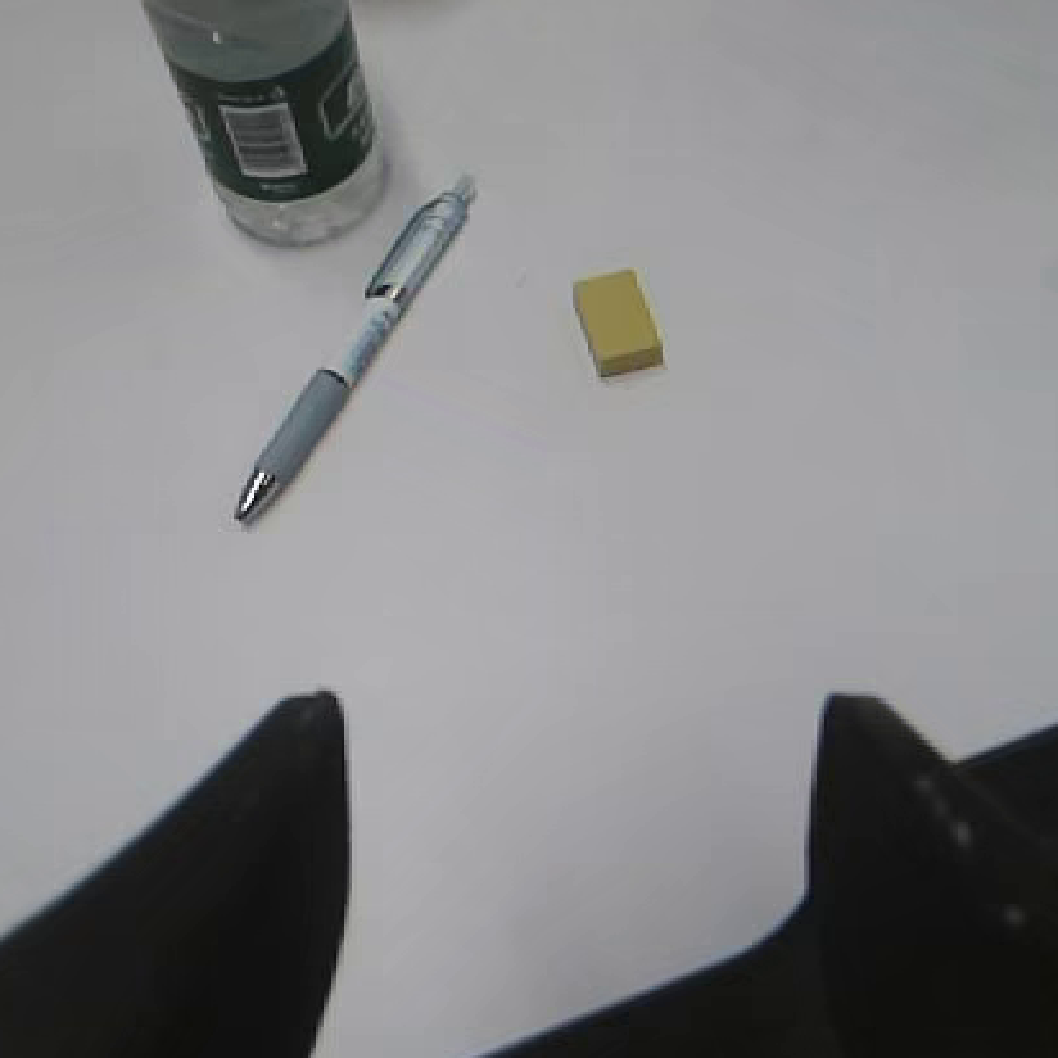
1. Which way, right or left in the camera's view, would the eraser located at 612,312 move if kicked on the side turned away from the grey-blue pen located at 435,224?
Left
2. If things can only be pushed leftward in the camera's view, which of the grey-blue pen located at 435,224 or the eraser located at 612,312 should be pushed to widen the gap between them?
The grey-blue pen
